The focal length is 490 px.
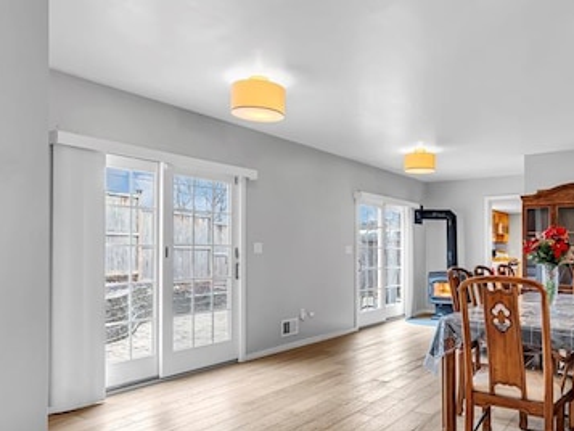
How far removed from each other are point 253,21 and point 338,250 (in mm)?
3939

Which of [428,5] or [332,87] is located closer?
[428,5]

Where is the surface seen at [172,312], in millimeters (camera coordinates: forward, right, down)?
(4324, -979, 861)

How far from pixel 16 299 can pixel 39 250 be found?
234mm

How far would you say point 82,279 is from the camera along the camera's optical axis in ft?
11.9

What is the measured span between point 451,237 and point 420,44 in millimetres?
5455

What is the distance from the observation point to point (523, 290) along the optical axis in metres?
3.11

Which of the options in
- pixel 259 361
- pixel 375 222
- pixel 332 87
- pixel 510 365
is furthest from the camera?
pixel 375 222

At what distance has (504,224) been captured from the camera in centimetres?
866

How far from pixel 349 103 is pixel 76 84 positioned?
2.06m

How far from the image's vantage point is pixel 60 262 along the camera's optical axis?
353 cm

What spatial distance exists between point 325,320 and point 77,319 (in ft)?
10.4

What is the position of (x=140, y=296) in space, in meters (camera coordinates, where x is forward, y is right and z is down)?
(4.16, -1.20, 0.69)

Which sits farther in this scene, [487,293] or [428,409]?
[428,409]

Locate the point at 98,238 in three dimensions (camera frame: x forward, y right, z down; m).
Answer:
(3.74, -1.36, 0.18)

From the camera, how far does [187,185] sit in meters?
4.57

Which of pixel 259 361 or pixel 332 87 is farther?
pixel 259 361

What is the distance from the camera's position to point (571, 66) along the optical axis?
3.19 metres

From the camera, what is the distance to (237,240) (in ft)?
16.3

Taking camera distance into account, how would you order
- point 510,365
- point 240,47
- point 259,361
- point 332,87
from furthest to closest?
point 259,361 → point 332,87 → point 240,47 → point 510,365

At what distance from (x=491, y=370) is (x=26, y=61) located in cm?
259

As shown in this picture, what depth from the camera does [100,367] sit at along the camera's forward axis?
3668 mm

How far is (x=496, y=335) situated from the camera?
2.25 m
